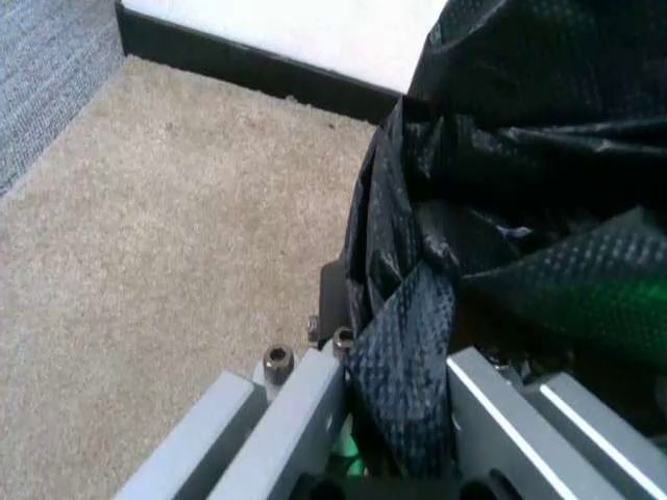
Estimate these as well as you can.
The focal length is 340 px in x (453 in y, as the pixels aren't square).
depth to the bag at 490,208:
11.6 cm
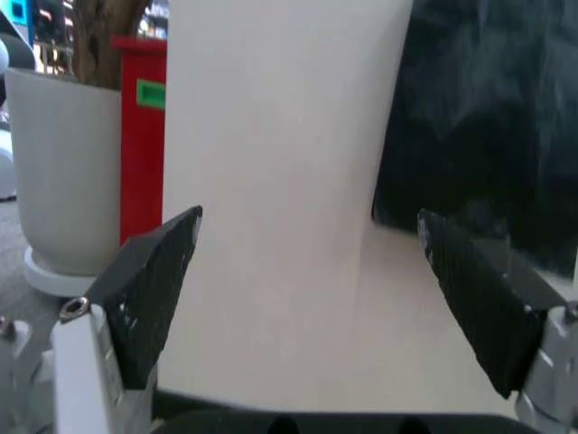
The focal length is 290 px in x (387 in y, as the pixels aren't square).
depth to the bag at 488,127:
44.6 cm
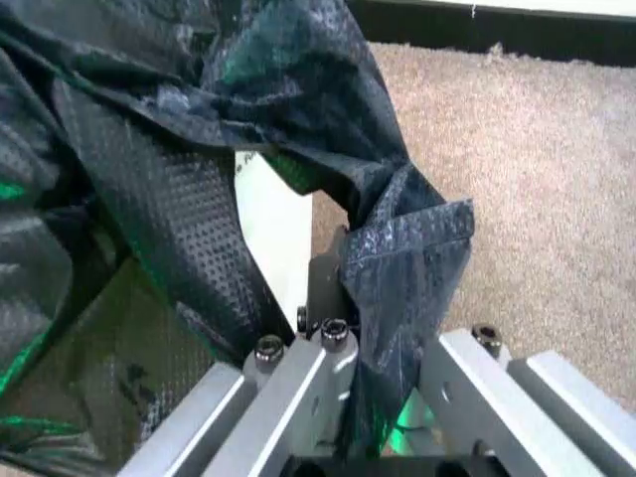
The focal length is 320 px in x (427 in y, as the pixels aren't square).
depth to the spot at pixel 567,315:
30.2 cm
